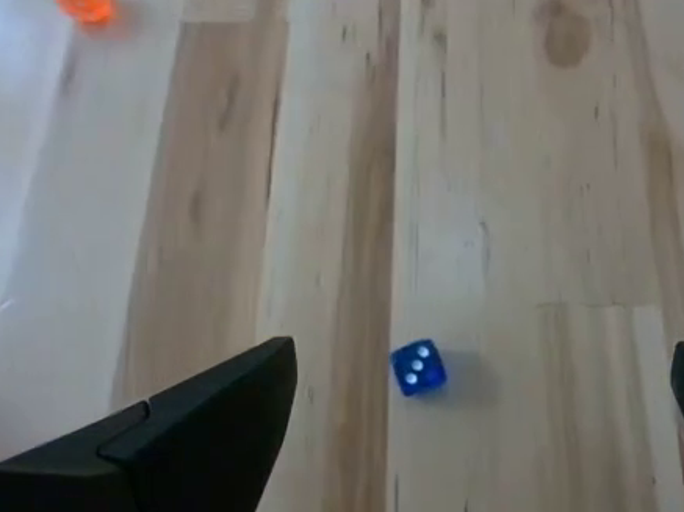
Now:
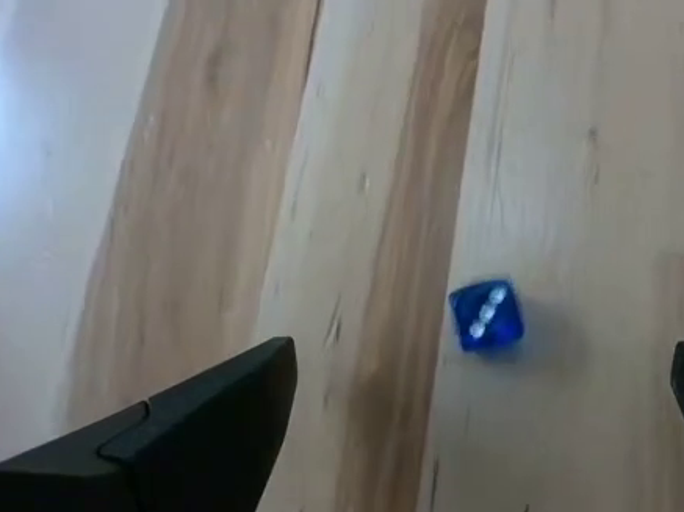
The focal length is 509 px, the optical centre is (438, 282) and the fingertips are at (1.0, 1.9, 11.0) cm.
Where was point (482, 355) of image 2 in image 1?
[419, 399]
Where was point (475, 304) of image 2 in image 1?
[408, 359]
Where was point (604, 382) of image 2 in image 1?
[511, 409]
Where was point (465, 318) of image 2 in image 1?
[402, 371]
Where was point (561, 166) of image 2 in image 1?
[463, 249]
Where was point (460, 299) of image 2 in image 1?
[398, 357]
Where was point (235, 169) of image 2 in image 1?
[221, 284]
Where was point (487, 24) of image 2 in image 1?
[398, 150]
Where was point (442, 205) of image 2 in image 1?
[379, 289]
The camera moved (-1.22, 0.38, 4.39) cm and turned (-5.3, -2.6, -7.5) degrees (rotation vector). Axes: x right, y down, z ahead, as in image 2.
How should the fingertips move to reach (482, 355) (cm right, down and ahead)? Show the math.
Match in image 1: (419, 399)
Lens distortion: small
Without the rotation = (419, 399) rotated by (5.3, 2.6, 7.5) degrees = (430, 348)
Disparity in x = 430 - 482 = -52 px
Pixels from centre = 430 - 438 = -8 px
Depth = (focal length · move right - pixels from centre · move ahead) / disparity = (509 · (-1.22) - (-8) · 4.39) / (-52) = (-620.98 - (-35.12)) / (-52) = -585.86 / (-52) = 11.3 cm
Right of the camera = (x - centre x) · depth / focal length = (482 - 438) · 11.3 / 509 = 1.0 cm
Down from the camera = (y - centre y) · depth / focal length = (355 - 282) · 11.3 / 509 = 1.6 cm
Offset = (right, down, depth) - fingertips = (1.0, 1.6, 11.3) - (1.0, 1.9, 11.0) = (0.0, -0.3, 0.3) cm
Is that point where the fingertips would close? yes
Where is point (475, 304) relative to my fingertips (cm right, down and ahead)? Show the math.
Match in image 1: (408, 359)
Lens distortion: small
Without the rotation = (408, 359) rotated by (5.3, 2.6, 7.5) degrees = (425, 308)
Disparity in x = 425 - 475 = -50 px
Pixels from centre = 425 - 438 = -13 px
Depth = (focal length · move right - pixels from centre · move ahead) / disparity = (509 · (-1.22) - (-13) · 4.39) / (-50) = (-620.98 - (-57.07)) / (-50) = -563.91 / (-50) = 11.3 cm
Right of the camera = (x - centre x) · depth / focal length = (475 - 438) · 11.3 / 509 = 0.8 cm
Down from the camera = (y - centre y) · depth / focal length = (304 - 282) · 11.3 / 509 = 0.5 cm
Offset = (right, down, depth) - fingertips = (0.8, 0.5, 11.3) - (1.0, 1.9, 11.0) = (-0.2, -1.4, 0.3) cm
Is that point where the fingertips would close? maybe
